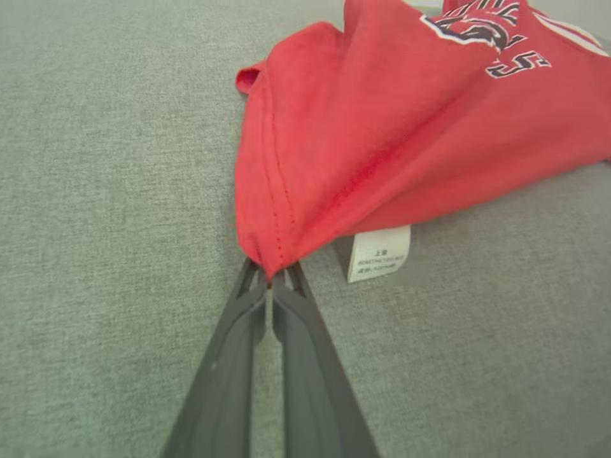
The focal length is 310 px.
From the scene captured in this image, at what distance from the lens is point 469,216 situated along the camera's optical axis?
0.583 feet

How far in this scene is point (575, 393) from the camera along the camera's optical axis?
0.141 meters

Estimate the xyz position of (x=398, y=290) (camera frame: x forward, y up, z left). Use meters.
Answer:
(0.143, -0.028, -0.042)

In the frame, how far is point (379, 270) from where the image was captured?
14.2 centimetres

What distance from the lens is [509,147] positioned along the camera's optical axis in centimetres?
18.0

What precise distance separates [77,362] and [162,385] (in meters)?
0.033

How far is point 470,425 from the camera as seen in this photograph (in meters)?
0.123

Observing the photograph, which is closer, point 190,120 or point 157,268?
point 157,268

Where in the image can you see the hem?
(266, 250)

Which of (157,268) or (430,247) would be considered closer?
(157,268)

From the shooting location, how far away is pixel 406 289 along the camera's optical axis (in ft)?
0.475

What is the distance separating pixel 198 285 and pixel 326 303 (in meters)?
0.054

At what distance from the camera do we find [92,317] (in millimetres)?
108

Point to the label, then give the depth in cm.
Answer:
[378,252], 13.9 cm

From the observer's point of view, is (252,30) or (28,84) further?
(252,30)

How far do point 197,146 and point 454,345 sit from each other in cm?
15.6

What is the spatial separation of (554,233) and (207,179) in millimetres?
193

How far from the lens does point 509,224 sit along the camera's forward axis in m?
0.181

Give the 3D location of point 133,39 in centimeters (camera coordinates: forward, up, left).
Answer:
(21.9, 14.3, 12.8)
